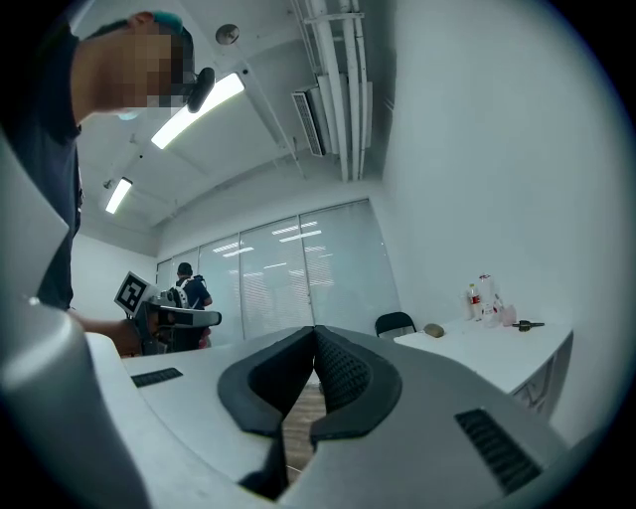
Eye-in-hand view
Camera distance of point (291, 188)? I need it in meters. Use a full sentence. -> In this image, the depth of point (291, 188) is roughly 2.6 m.
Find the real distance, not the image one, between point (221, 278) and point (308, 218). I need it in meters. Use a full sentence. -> The distance separating point (221, 278) and point (308, 218) is roughly 1.9 m.
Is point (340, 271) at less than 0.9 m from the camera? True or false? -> False
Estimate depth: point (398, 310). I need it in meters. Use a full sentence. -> In camera coordinates, point (398, 310) has a depth of 1.7 m.
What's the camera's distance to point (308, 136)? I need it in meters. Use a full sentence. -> The distance between the lens and point (308, 136) is 1.7 m.
